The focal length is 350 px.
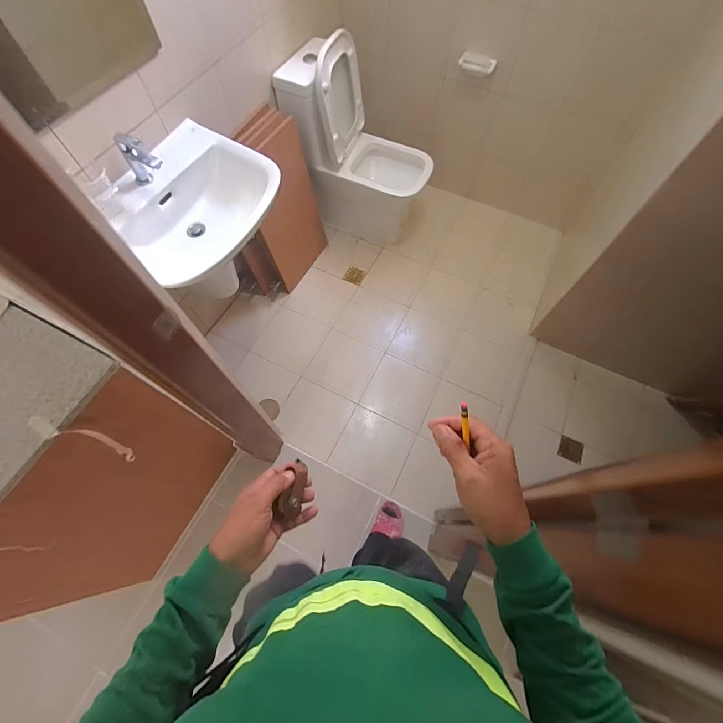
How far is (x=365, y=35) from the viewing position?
1.63 metres

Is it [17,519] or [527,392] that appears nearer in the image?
[17,519]

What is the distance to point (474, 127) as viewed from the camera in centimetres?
179.6

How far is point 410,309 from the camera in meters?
1.79

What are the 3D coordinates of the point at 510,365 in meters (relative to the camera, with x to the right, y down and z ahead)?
(0.712, 0.020, 1.660)

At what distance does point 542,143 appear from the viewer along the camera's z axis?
5.627ft

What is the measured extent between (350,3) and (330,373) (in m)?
1.65

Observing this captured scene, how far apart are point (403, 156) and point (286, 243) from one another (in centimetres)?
70.0

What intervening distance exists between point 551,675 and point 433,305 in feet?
5.24

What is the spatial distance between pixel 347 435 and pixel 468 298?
3.130 feet

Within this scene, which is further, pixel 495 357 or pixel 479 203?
pixel 479 203

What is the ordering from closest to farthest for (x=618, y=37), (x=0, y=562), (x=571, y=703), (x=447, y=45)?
1. (x=571, y=703)
2. (x=0, y=562)
3. (x=618, y=37)
4. (x=447, y=45)

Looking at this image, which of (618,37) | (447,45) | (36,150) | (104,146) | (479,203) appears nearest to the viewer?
(36,150)

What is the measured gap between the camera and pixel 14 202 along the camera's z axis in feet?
1.18

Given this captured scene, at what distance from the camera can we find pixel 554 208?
6.053ft

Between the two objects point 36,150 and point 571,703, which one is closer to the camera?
point 571,703

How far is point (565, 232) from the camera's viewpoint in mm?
1848

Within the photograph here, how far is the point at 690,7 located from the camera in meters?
1.19

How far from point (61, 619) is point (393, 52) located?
293.9 cm

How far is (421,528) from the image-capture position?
1.33 m

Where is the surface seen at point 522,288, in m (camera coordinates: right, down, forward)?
(0.847, -0.384, 1.832)

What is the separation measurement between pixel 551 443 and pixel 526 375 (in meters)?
0.33

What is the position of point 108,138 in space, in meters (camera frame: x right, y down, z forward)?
(-0.682, -0.600, 0.937)
